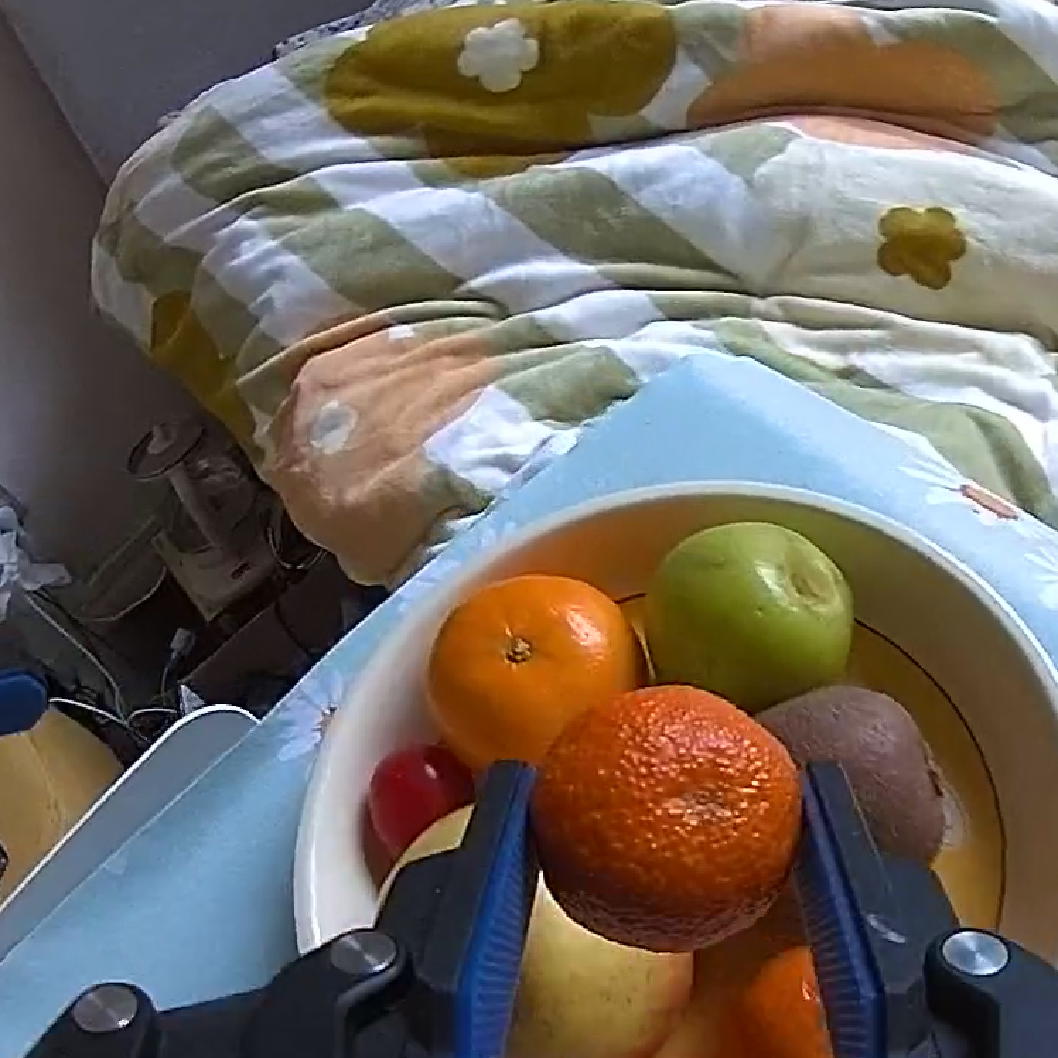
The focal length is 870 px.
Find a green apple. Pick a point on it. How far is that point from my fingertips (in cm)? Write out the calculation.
Where the fingertips would meet: pixel (665, 810), depth ≈ 12.9 cm
Green apple: pixel (746, 621), depth ≈ 20.2 cm
Forward = object depth - fingertip depth = 20.2 - 12.9 = 7.3 cm
Right of the fingertips ≈ 1.9 cm
Down from the fingertips ≈ -2.5 cm
Total distance = √(forward² + right² + down²) = √(7.3² + 1.9² + (-2.5)²) = 7.9 cm
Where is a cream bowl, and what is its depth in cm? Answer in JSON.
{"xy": [920, 596], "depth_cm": 22.4}
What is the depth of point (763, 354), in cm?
58.5
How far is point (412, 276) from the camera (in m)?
0.679
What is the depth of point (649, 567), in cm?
25.1
